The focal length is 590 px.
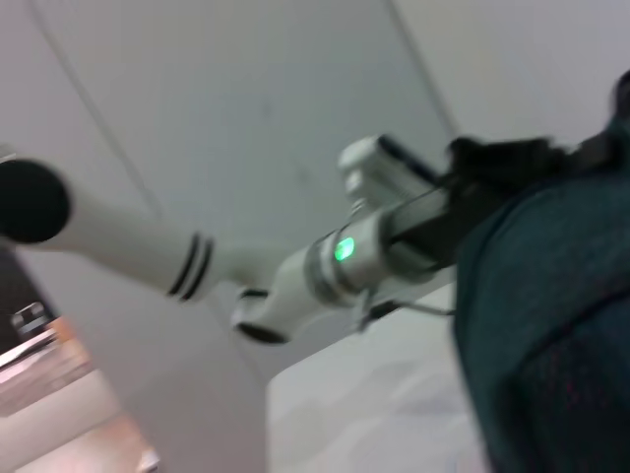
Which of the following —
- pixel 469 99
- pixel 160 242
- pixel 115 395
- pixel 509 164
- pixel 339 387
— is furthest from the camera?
pixel 115 395

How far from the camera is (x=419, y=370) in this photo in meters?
0.598

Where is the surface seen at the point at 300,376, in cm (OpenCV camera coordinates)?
(-2.5, 16.7, 72.0)

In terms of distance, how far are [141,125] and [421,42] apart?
2.265 ft

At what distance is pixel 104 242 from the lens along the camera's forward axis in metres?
0.436

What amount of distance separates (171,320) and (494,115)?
93.6 cm

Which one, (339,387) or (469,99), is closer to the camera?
(339,387)

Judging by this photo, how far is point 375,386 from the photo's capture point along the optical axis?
1.985 ft

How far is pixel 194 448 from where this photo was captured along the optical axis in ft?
5.341

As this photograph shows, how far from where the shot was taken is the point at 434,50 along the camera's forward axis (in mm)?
1282

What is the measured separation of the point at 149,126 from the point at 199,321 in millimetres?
508

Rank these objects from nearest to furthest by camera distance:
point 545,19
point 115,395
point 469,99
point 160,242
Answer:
point 160,242 → point 545,19 → point 469,99 → point 115,395

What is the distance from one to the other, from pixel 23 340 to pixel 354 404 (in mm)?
5484

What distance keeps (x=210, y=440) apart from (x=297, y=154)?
2.657 feet

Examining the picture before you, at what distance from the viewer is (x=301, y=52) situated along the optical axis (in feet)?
4.748

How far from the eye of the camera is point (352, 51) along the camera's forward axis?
1.449 metres

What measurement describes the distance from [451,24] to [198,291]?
2.830 ft

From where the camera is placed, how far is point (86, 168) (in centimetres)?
146.4

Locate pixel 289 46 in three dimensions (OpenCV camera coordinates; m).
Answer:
(-0.077, -0.462, 1.443)

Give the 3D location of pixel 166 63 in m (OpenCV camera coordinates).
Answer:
(-0.369, -0.417, 1.432)

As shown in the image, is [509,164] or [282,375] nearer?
[509,164]

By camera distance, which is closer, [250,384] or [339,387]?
[339,387]

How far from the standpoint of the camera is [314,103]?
1.474m
